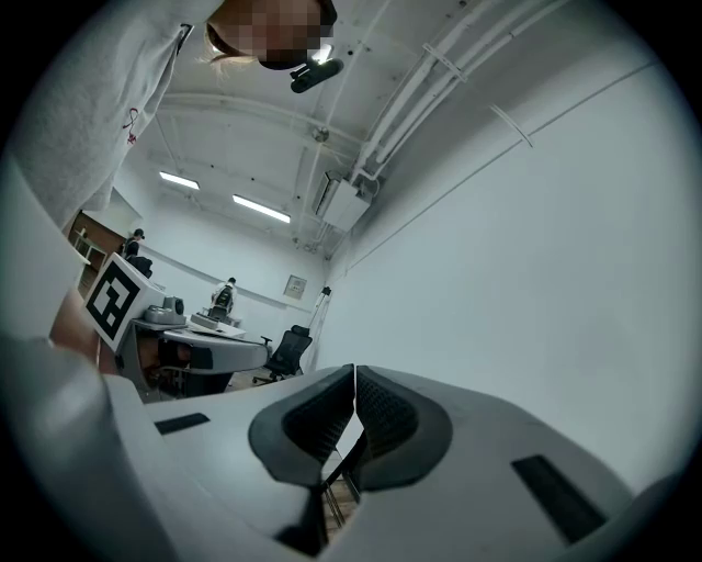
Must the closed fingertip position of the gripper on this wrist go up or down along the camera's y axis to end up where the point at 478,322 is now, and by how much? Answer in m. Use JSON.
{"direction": "down", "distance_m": 0.129}

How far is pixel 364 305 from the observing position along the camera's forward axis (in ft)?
5.764

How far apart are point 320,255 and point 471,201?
426.8 centimetres

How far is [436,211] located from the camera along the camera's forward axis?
1133 mm

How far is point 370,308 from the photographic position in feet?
5.298

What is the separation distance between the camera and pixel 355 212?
249.2cm

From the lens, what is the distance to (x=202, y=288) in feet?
11.194

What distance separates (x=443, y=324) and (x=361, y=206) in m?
2.086

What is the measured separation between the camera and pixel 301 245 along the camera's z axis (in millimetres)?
4425

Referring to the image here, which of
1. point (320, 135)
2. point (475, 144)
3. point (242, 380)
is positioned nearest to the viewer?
point (475, 144)

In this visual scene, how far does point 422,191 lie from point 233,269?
14.829 ft

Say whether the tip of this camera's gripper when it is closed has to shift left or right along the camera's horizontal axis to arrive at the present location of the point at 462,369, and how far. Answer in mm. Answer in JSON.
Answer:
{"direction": "right", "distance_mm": 484}

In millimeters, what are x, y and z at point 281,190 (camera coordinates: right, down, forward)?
(-1514, -1890, 3058)

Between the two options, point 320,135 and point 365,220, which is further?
point 365,220

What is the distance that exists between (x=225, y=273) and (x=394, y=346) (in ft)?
14.717

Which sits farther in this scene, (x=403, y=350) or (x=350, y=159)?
(x=350, y=159)

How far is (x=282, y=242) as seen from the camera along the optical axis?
441.5 centimetres

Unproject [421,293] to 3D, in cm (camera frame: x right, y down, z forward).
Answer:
(44.0, 8.3, 102.9)

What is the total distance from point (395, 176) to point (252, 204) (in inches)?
105.31

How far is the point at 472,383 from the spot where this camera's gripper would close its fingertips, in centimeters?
75.2

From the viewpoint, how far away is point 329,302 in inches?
128.67

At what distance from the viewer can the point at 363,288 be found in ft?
6.402

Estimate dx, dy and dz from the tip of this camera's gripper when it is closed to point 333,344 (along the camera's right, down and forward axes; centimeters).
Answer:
(-27.0, 83.3, 212.1)

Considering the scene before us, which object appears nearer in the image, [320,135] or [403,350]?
[403,350]

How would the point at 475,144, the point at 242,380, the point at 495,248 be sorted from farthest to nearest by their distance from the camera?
the point at 242,380 > the point at 475,144 > the point at 495,248

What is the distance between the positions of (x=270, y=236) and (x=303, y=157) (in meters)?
2.616

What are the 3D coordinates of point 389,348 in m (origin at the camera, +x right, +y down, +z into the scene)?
(0.258, 0.484, 1.125)
